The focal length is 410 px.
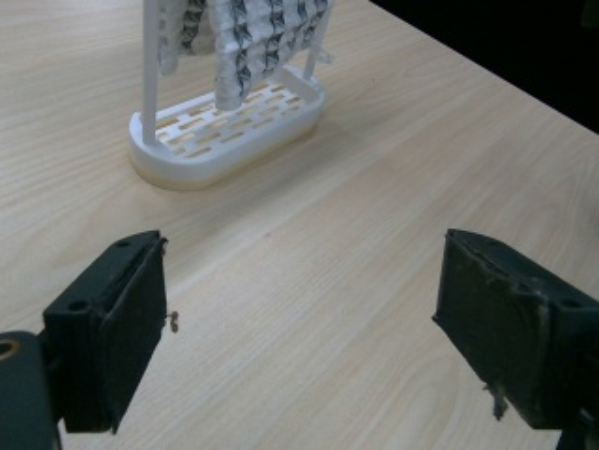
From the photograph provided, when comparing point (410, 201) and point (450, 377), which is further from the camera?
point (410, 201)

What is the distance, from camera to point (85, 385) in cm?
5.8

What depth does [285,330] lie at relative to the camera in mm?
213

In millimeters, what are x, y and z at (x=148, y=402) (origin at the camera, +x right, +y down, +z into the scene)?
(-66, 77, 171)

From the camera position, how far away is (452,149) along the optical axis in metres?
0.374

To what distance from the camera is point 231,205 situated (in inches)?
10.14

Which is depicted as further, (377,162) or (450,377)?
(377,162)

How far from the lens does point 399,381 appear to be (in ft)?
0.696

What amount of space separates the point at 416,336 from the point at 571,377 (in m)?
0.171

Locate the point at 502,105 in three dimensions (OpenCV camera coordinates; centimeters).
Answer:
(22.1, -13.0, 45.7)

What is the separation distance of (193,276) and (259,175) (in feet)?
0.310

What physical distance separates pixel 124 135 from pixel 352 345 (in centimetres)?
20.2

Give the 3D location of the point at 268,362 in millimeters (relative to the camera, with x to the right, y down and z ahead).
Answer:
(-15, 68, 199)

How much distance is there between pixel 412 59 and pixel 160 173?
1.159ft

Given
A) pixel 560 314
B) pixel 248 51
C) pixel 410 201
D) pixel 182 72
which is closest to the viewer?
pixel 560 314

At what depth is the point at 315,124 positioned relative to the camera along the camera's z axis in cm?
34.1

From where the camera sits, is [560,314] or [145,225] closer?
[560,314]

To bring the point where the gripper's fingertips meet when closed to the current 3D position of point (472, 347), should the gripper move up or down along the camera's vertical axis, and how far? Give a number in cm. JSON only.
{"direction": "down", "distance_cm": 1.9}

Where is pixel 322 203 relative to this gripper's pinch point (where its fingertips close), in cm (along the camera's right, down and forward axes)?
(1.3, -2.1, 16.9)

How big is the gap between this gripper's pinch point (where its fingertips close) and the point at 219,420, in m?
0.108

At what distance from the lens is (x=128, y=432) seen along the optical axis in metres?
0.162

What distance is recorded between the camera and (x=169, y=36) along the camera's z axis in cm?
20.8

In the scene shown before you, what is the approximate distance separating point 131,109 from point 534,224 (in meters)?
0.325

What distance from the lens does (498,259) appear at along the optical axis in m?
0.082

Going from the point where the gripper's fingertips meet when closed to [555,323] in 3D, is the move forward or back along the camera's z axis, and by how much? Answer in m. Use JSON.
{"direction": "back", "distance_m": 0.047}

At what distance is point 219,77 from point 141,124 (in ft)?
0.303

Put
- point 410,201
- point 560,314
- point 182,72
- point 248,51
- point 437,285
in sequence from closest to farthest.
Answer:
point 560,314 < point 248,51 < point 437,285 < point 410,201 < point 182,72
